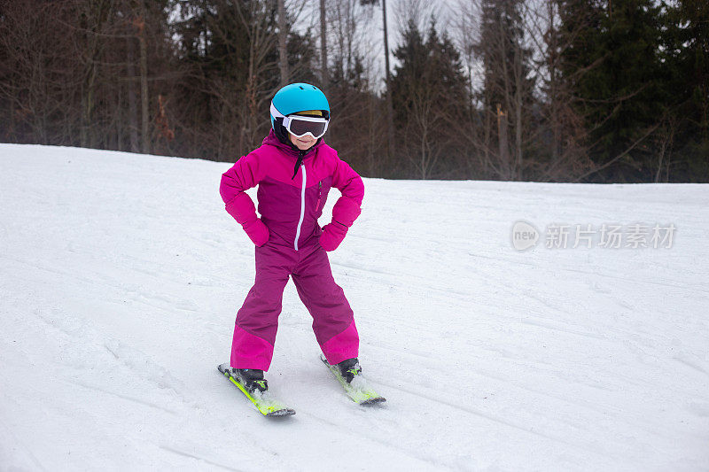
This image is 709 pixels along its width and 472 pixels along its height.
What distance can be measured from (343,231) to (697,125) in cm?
2383

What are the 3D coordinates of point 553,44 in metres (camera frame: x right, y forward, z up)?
(6.77, 18.52, 6.52)

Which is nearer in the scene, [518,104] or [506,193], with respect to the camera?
[506,193]

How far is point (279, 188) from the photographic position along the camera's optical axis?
290 cm

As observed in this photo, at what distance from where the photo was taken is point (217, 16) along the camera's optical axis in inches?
1001

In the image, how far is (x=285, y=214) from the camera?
2.93 m

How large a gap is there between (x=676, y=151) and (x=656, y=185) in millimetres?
15271

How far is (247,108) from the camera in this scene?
77.7 feet

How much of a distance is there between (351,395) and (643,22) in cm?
2539

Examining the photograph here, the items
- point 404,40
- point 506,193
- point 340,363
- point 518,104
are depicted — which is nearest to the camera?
point 340,363

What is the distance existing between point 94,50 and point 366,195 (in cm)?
1748

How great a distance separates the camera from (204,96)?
1033 inches

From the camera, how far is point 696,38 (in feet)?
75.2

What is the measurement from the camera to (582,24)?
746 inches

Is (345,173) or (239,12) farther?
(239,12)

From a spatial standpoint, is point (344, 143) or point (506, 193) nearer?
point (506, 193)

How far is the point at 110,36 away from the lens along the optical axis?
754 inches

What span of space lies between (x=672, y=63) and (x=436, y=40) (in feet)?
39.9

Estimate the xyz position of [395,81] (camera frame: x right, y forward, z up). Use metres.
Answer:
(2.33, 30.77, 8.77)

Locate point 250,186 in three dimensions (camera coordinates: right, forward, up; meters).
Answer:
(-0.54, 2.85, 0.26)

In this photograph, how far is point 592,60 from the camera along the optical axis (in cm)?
2256

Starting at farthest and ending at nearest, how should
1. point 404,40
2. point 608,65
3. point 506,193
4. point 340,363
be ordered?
point 404,40 → point 608,65 → point 506,193 → point 340,363

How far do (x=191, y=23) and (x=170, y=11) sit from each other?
153 centimetres
